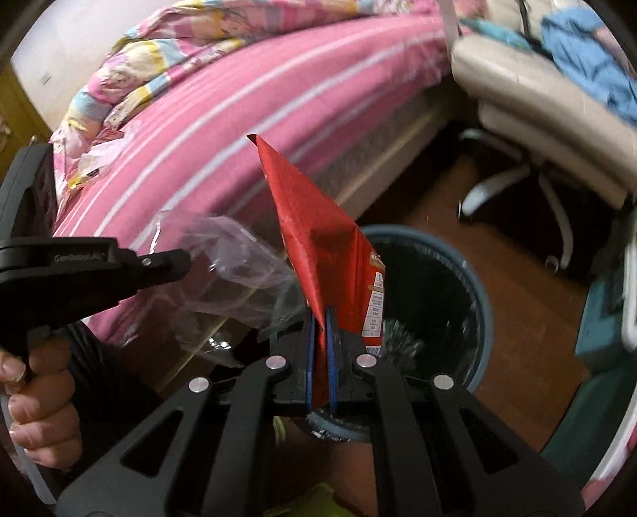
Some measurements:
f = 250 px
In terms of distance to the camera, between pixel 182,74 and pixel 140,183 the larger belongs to pixel 182,74.
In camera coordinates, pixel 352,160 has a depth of 0.420 m.
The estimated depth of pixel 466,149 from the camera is 0.759 m.
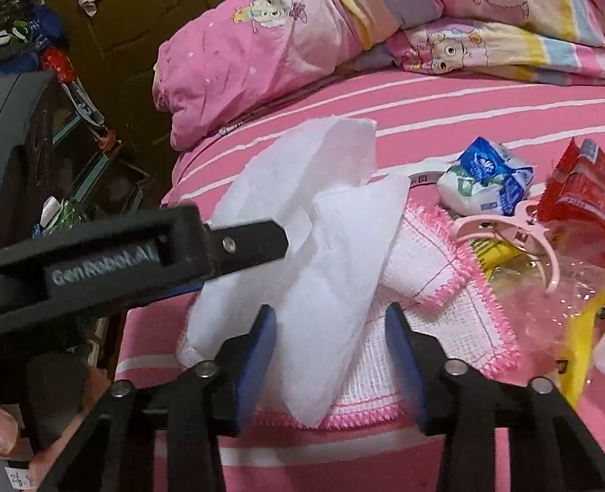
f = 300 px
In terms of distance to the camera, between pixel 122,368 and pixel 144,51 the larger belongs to pixel 144,51.
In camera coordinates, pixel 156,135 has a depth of 1.533 m.
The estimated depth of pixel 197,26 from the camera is 0.413 m.
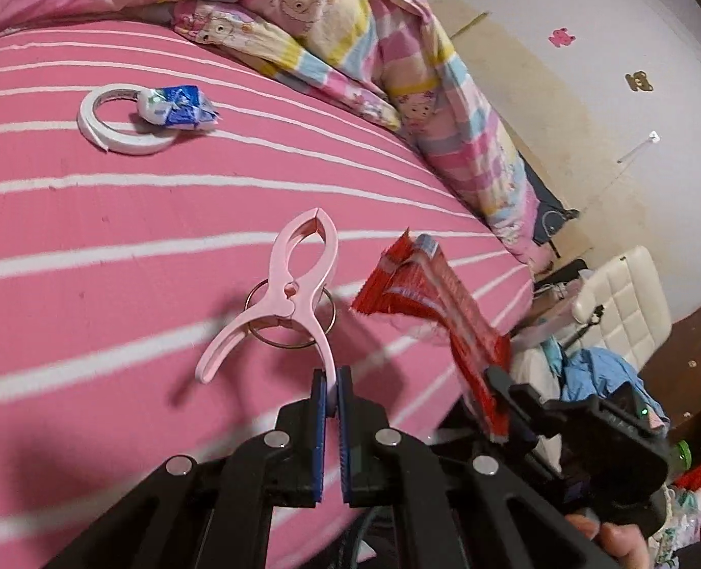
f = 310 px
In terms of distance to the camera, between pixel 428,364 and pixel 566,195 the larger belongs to pixel 566,195.
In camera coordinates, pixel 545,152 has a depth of 1.401 m.
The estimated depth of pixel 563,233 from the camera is 1.370 m.
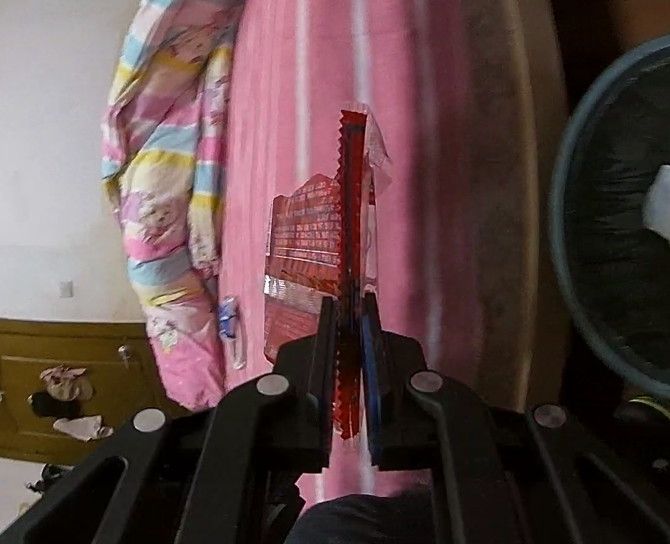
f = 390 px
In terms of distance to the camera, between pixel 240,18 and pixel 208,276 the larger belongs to pixel 208,276.
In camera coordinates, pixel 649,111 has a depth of 0.261 m.
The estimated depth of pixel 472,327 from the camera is 0.386 m.
